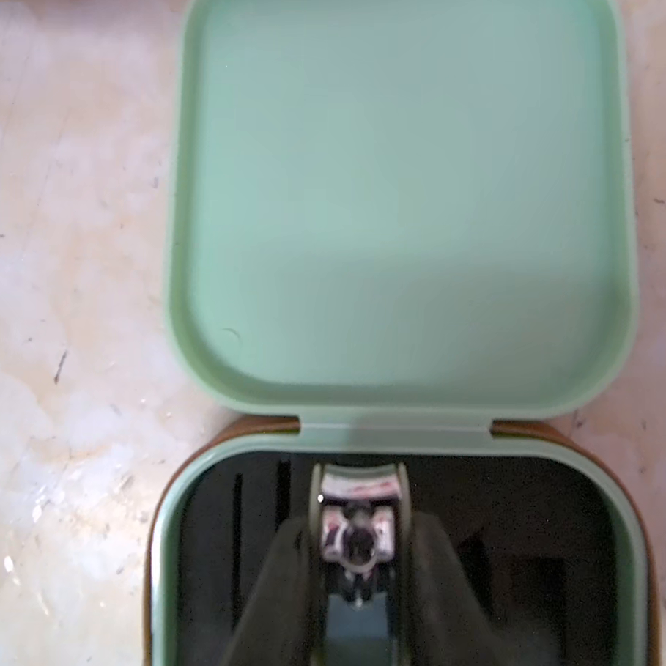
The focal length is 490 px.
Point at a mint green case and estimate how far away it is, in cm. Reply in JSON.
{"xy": [402, 294], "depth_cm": 12.9}
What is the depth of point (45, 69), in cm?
13.6
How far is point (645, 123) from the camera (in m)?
0.130
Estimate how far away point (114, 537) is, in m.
0.131
